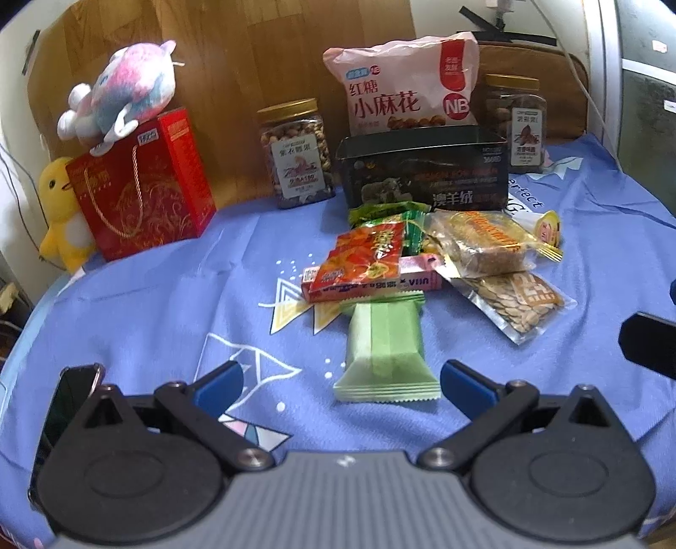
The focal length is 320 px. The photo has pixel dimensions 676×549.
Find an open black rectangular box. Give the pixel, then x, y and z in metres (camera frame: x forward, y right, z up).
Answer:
(423, 173), at (0.335, 0.087, 0.133)

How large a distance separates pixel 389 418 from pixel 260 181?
47.5 centimetres

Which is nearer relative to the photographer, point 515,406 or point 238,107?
point 515,406

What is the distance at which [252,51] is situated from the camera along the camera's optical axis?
38.0cm

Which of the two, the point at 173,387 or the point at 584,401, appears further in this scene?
the point at 173,387

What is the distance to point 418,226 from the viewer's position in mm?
267

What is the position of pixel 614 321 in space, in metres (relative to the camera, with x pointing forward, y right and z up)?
(0.194, 0.228, -0.026)

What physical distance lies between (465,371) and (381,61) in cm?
43.8

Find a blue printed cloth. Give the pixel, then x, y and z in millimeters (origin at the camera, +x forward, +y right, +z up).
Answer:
[178, 296], at (311, -185, -6)

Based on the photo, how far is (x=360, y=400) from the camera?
19.5cm

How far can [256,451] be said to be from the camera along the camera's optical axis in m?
0.061

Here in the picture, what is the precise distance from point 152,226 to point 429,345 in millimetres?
435

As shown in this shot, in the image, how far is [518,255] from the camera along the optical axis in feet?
0.744

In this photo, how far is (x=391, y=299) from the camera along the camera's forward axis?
0.243m

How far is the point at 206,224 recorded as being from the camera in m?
0.472

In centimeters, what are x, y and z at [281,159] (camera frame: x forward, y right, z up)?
(41.7, -9.3, 18.6)

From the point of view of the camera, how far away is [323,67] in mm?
414

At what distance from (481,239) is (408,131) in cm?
26.2
